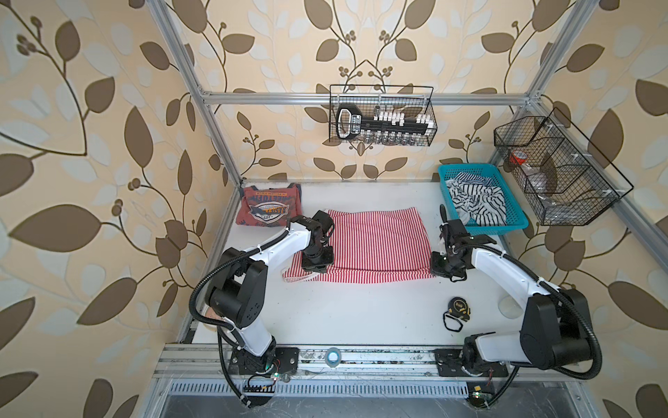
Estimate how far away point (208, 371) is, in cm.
74.3
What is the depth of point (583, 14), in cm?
72.4
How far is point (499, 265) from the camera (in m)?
0.545
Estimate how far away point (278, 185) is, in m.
1.221
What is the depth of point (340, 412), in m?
0.686
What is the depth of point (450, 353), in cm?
76.5
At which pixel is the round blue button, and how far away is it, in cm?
(333, 356), 76.9 cm
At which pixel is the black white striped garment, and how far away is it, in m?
(475, 198), 1.090 m
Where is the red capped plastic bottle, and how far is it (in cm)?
(518, 156), 89.6 cm
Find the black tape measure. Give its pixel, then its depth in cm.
(458, 307), 83.0 cm
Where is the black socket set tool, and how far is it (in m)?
(387, 127), 0.847 m
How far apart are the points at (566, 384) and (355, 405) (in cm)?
60.7
